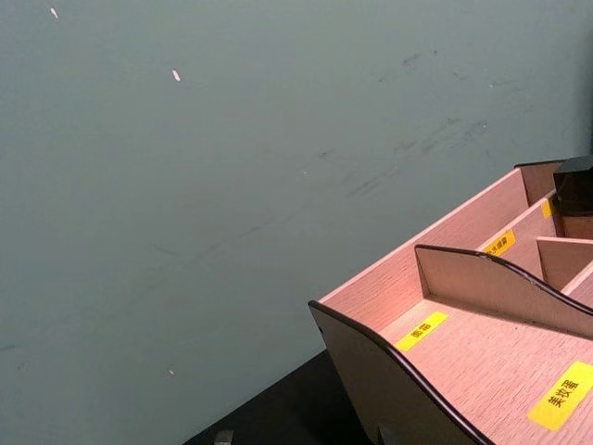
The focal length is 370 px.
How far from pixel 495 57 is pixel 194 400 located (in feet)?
1.876

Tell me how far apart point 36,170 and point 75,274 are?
0.107 m

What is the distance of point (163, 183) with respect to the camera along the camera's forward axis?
0.370 m

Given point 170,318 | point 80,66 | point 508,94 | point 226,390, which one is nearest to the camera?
point 80,66

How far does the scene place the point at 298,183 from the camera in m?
0.418

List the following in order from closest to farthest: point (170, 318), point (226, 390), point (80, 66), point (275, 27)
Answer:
1. point (80, 66)
2. point (275, 27)
3. point (170, 318)
4. point (226, 390)

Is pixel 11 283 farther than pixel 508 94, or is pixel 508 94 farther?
pixel 508 94

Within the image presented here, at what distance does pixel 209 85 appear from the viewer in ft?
1.190

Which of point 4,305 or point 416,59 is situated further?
point 416,59

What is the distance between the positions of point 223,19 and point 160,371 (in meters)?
0.383

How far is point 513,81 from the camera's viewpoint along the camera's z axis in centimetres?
48.5

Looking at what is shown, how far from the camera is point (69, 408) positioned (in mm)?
392

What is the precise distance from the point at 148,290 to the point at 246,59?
0.860 ft

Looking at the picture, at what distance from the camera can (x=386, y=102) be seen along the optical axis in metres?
0.431

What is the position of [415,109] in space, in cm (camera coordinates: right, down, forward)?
(14.4, -13.1, 44.6)

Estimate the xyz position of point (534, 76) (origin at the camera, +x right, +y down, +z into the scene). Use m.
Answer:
(0.323, -0.192, 0.495)

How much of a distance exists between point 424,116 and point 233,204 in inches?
10.23

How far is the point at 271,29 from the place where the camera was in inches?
14.53

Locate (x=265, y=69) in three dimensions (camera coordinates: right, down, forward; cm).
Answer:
(-3.4, -15.3, 37.6)

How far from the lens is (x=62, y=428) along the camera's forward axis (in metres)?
0.393

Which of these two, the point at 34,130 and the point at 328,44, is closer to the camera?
the point at 34,130

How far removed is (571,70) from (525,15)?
117 millimetres

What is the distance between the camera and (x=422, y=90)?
1.454 ft
